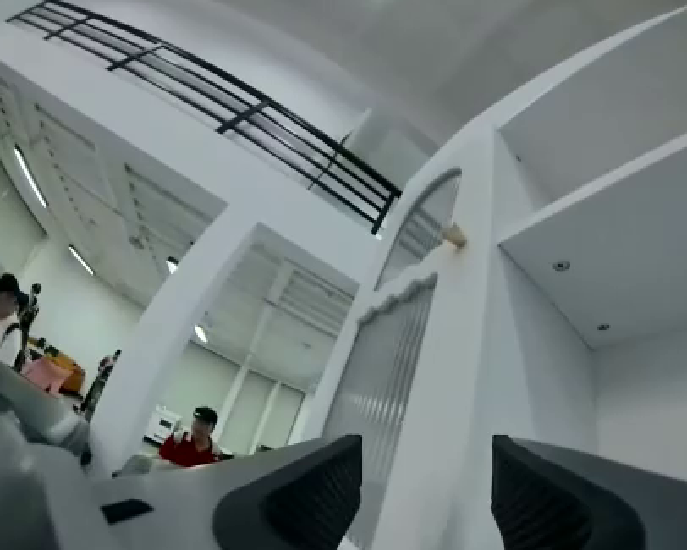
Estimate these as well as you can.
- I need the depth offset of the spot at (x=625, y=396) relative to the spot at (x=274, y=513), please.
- 0.11 m.
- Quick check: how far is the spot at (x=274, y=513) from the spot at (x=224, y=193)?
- 1.83 m.
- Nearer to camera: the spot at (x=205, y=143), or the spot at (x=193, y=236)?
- The spot at (x=205, y=143).
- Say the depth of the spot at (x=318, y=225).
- 1.80 m.
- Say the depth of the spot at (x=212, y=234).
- 1.49 m.
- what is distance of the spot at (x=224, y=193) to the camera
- 1.62 m.
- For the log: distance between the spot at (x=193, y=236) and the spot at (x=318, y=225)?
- 1.59 m.
